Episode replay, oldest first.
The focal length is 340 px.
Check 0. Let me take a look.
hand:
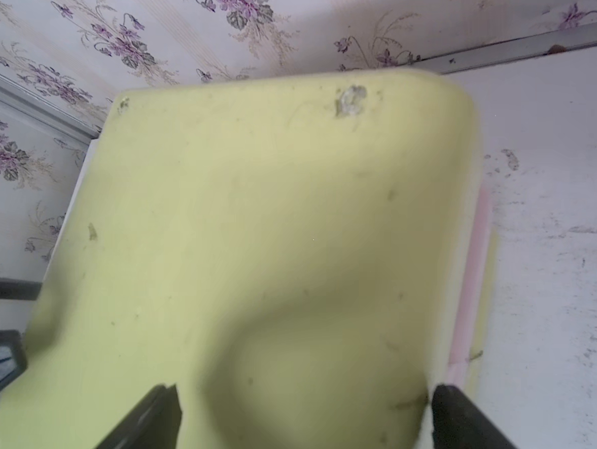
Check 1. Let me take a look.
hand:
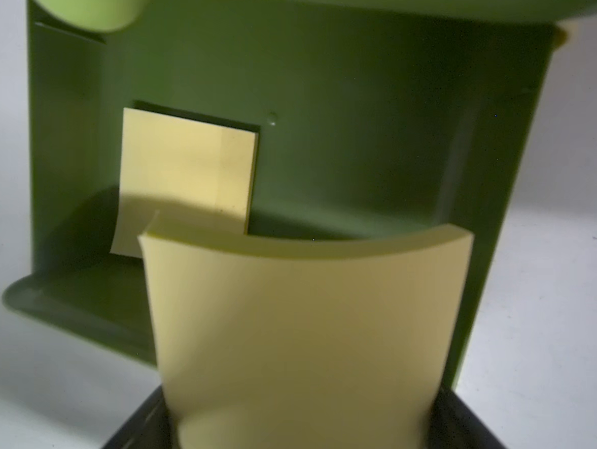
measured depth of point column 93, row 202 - 18.8 centimeters
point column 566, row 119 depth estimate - 13.9 centimeters
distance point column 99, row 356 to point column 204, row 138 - 16.3 centimeters
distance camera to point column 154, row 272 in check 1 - 7.1 centimeters
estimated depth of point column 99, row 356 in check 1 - 23.4 centimeters
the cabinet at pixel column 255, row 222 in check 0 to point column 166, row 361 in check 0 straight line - 5.8 centimeters
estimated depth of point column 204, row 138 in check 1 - 17.5 centimeters
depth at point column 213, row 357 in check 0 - 11.5 centimeters
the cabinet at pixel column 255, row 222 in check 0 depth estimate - 11.8 centimeters
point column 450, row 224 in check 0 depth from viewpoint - 9.5 centimeters
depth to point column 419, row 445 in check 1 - 8.6 centimeters
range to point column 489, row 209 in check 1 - 12.6 centimeters
